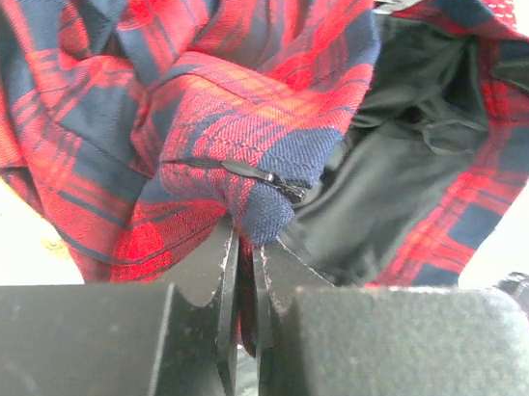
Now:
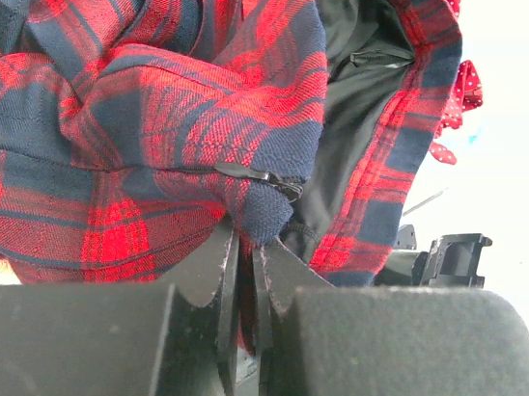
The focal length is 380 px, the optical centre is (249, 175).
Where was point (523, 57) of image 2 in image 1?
out of view
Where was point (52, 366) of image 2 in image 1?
on the gripper
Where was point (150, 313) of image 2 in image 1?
on the gripper
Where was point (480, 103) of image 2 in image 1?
out of view
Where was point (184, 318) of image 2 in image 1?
on the gripper
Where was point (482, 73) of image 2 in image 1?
out of view
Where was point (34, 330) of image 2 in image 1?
on the gripper
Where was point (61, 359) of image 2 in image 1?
on the gripper
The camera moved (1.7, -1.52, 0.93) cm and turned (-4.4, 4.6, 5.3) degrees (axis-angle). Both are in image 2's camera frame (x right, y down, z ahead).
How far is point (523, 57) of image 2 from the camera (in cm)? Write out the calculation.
Same point in image 1: out of view, so can't triangulate
Depth ≈ 55.5 cm
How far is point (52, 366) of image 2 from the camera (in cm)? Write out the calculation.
Same point in image 1: it moves with the camera, so can't triangulate
Depth ≈ 3.0 cm
